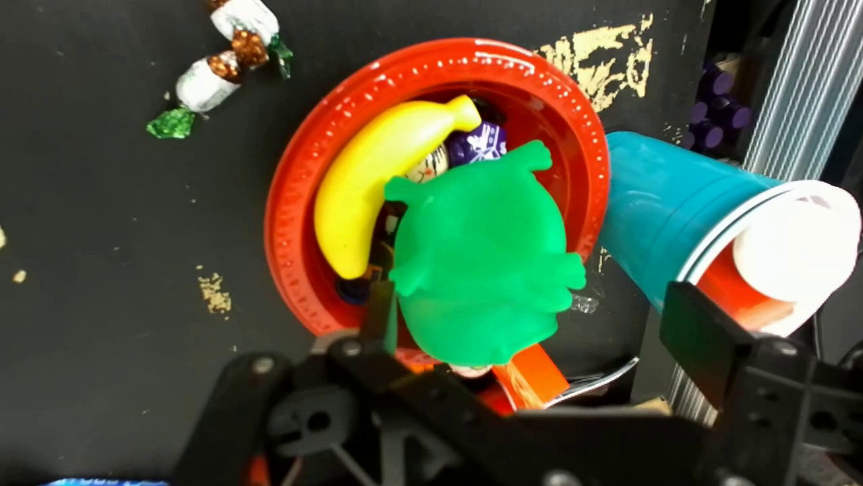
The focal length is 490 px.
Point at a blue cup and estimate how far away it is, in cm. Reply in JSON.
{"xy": [674, 209], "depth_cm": 21.7}
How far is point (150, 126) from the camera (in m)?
0.222
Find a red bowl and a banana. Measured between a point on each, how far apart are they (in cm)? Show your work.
Red bowl: pixel (290, 209), depth ≈ 20.8 cm
Banana: pixel (361, 182), depth ≈ 20.6 cm
Difference across the image ≈ 3.2 cm
Depth difference = 20.8 - 20.6 = 0.2 cm
Straight-line distance = sqrt(difference across the image^2 + depth difference^2) = sqrt(3.2^2 + 0.2^2) = 3.2 cm
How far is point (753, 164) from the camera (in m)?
0.300
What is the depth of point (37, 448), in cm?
29.7
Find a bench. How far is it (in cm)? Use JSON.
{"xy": [102, 270], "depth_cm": 25.3}
